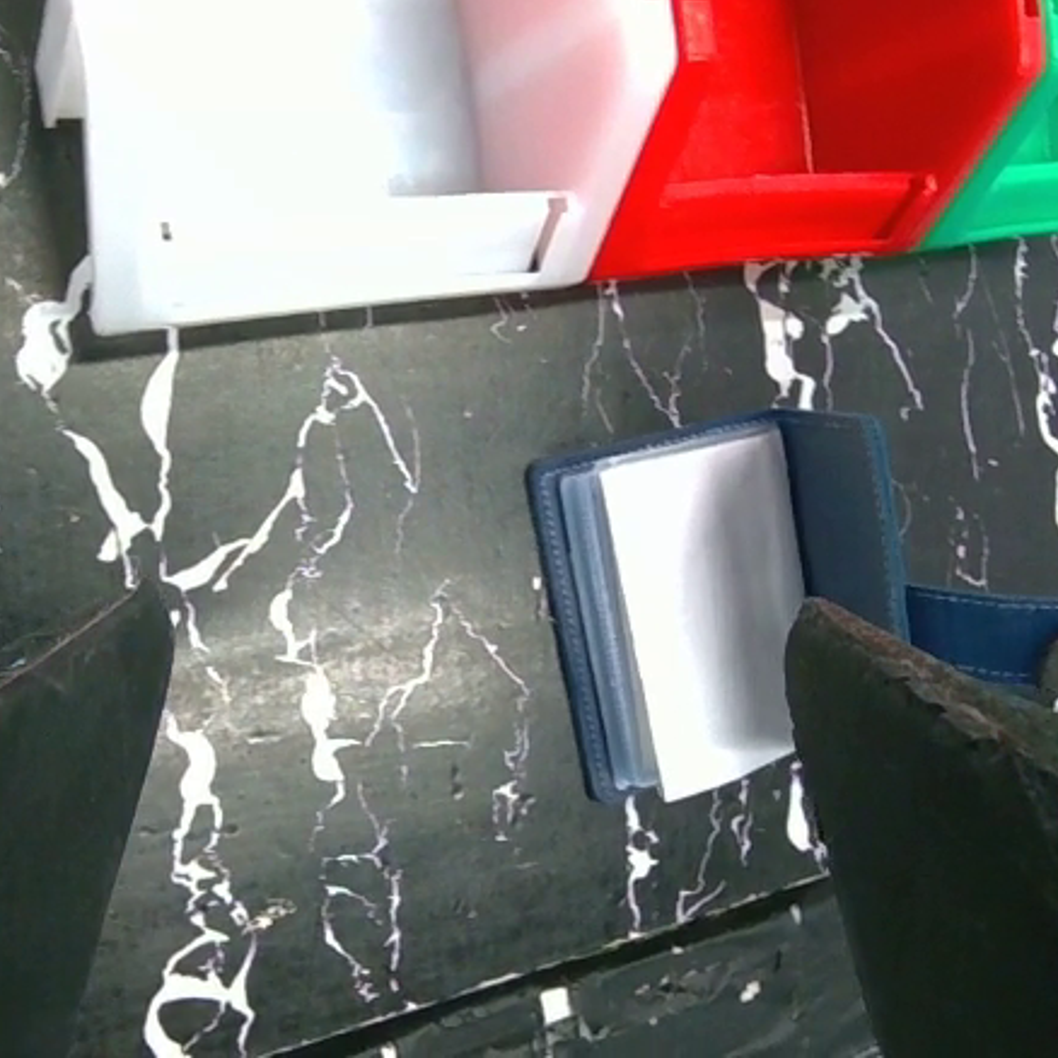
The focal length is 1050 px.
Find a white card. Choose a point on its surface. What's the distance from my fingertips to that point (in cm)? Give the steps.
Where the fingertips would meet: pixel (469, 613), depth: about 14.9 cm
White card: pixel (699, 520), depth: about 28.9 cm
Forward = object depth - fingertip depth = 28.9 - 14.9 = 14.0 cm
Right of the fingertips: about 6.1 cm
Down from the fingertips: about -0.9 cm
Straight-line distance = sqrt(forward^2 + right^2 + down^2) = sqrt(14.0^2 + 6.1^2 + (-0.9)^2) = 15.3 cm
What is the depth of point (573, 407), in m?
0.304
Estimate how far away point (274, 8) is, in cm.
26.1
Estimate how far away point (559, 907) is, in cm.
30.7
